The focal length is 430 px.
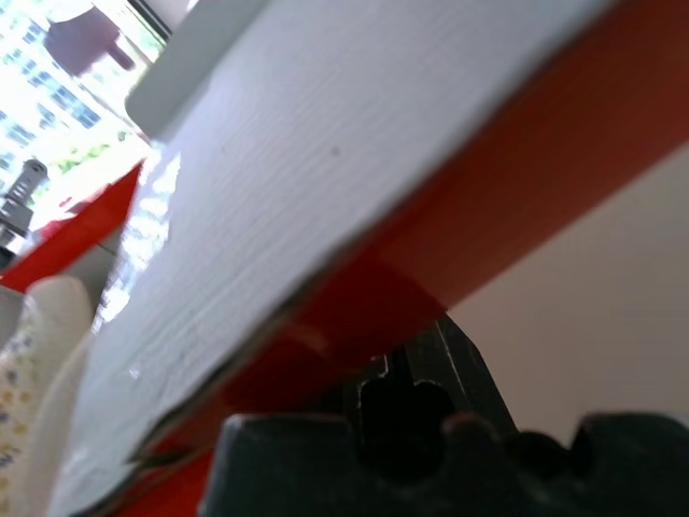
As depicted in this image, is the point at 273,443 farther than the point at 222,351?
No

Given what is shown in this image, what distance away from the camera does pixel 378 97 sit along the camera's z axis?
0.09 meters

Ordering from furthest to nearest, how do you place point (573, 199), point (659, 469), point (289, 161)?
point (289, 161)
point (573, 199)
point (659, 469)

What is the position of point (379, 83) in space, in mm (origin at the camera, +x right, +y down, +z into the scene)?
(8, -36, 87)

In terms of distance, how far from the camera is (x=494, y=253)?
6.7 centimetres

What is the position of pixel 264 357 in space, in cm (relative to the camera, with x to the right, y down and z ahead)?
(-1.3, 1.6, 7.0)

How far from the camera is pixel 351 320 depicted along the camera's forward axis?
70 millimetres

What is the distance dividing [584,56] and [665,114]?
0.02 meters

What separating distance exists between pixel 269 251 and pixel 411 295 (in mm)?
29

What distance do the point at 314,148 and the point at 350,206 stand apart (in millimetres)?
26

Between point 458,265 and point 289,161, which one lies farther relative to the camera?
point 289,161

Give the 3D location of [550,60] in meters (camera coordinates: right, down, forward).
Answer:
(0.036, -0.034, 0.072)

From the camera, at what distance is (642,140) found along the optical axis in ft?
0.21

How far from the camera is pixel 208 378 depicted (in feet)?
0.24

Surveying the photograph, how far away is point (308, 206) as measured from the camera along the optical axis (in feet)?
0.27

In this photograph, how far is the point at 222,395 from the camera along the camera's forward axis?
0.07 metres

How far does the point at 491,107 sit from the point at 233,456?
5.5 centimetres

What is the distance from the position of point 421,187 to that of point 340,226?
15 millimetres

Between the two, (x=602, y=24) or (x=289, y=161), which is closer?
(x=602, y=24)

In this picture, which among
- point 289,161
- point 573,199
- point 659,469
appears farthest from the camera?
point 289,161

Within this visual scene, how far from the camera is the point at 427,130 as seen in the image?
68mm

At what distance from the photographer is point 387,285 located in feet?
0.22

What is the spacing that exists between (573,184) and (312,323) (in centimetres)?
4.6
